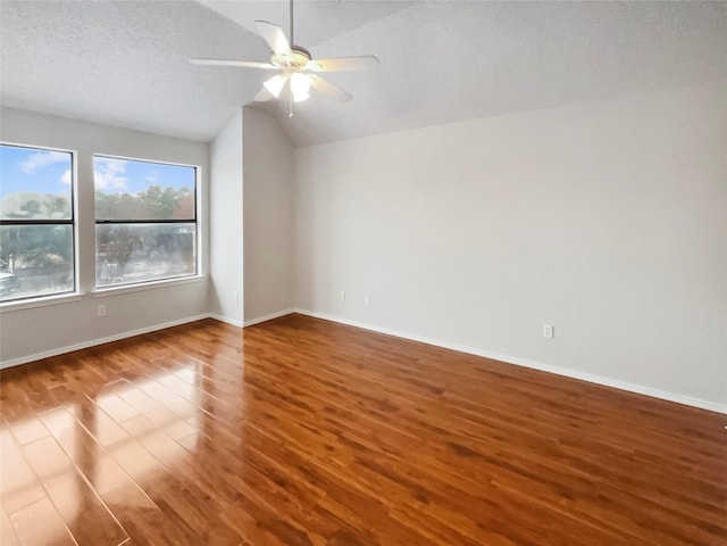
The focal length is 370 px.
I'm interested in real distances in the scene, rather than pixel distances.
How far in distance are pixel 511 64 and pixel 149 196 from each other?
4.17 meters

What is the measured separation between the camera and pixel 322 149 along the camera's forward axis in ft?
16.4

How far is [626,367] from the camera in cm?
311

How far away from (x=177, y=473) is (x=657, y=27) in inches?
158

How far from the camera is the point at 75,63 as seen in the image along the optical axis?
10.2 feet

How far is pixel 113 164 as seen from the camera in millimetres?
4180

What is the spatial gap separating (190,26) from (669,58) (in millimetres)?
3580

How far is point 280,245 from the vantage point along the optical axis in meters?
5.15

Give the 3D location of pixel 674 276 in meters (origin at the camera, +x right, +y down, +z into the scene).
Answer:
(2.39, 0.03, 2.87)

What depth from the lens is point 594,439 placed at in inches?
95.0

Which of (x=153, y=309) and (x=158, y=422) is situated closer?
(x=158, y=422)

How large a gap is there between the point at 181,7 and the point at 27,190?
2.32m

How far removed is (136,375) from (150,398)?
0.55 meters

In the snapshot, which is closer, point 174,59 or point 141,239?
point 174,59

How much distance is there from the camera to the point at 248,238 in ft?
15.3

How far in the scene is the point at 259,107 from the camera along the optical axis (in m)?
4.53

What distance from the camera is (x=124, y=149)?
13.7ft

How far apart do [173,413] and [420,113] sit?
3500 mm

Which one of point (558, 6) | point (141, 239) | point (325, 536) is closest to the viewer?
point (325, 536)

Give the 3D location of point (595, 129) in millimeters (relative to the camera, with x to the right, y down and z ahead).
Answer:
(1933, -1195, 3102)

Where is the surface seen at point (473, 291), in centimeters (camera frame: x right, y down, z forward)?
(114, 20, 389)

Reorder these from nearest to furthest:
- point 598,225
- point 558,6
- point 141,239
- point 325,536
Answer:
point 325,536 < point 558,6 < point 598,225 < point 141,239

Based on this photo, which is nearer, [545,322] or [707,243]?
[707,243]
